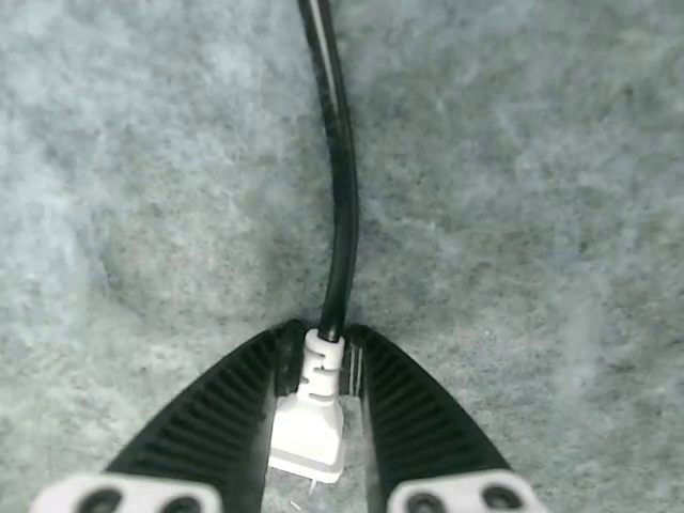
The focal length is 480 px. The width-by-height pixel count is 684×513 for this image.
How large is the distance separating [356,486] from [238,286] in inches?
2.79

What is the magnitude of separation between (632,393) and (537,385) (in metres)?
0.02

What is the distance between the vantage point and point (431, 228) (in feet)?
0.34

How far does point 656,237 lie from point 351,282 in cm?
6.6

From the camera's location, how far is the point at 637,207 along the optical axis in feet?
0.33

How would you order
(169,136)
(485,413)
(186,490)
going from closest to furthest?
(186,490) < (169,136) < (485,413)

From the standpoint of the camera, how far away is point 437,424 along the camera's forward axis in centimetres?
9.0

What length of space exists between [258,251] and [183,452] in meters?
0.04

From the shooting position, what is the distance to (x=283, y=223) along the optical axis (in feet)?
0.34

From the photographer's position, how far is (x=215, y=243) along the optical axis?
0.11 m

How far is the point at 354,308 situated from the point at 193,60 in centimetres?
6.1

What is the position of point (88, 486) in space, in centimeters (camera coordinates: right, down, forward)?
(-3.9, 3.4, 7.2)

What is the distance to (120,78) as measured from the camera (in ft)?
0.30

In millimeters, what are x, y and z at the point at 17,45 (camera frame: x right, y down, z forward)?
(-62, -39, 89)

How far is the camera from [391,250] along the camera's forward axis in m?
0.10

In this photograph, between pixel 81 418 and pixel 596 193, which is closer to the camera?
pixel 596 193

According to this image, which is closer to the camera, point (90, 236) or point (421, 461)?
point (421, 461)

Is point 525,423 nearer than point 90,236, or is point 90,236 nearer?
point 90,236

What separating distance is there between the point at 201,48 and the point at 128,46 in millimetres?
13

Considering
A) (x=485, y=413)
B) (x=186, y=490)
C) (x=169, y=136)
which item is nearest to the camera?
(x=186, y=490)

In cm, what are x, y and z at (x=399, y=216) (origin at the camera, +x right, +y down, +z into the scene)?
(1.0, -0.9, 10.2)

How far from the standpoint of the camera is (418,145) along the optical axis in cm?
9.5

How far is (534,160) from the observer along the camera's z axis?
9.6cm
